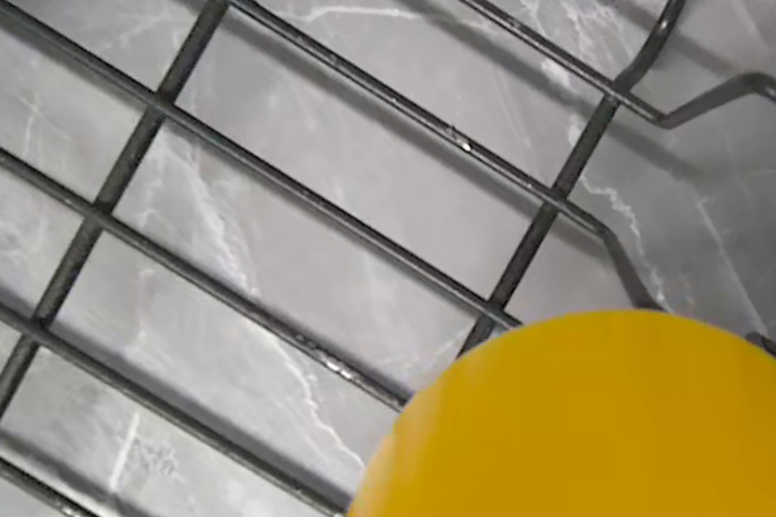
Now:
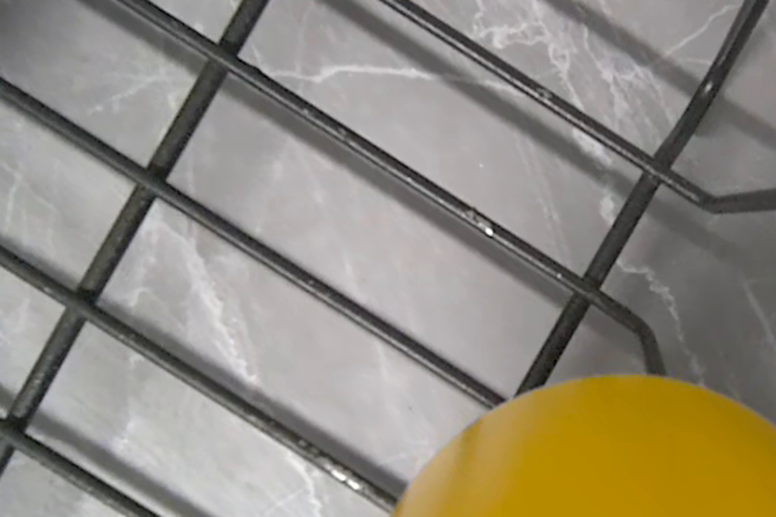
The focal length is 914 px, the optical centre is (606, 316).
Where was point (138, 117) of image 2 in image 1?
[144, 54]
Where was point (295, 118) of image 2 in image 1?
[290, 51]
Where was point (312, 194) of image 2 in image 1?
[305, 122]
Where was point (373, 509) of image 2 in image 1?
[367, 402]
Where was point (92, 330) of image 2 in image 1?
[108, 240]
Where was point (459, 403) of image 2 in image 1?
[442, 310]
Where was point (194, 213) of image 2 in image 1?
[199, 135]
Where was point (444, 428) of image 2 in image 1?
[427, 335]
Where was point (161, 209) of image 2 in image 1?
[167, 136]
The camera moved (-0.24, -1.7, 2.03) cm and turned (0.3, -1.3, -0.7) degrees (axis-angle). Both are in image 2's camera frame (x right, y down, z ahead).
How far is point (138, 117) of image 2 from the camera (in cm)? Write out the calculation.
In image 1: (144, 54)
Lens distortion: small, but non-square pixels can throw off triangulation
Estimated depth ≈ 18.1 cm
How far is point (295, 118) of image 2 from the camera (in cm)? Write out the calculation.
In image 1: (290, 51)
Lens distortion: small, but non-square pixels can throw off triangulation
Estimated depth ≈ 18.3 cm
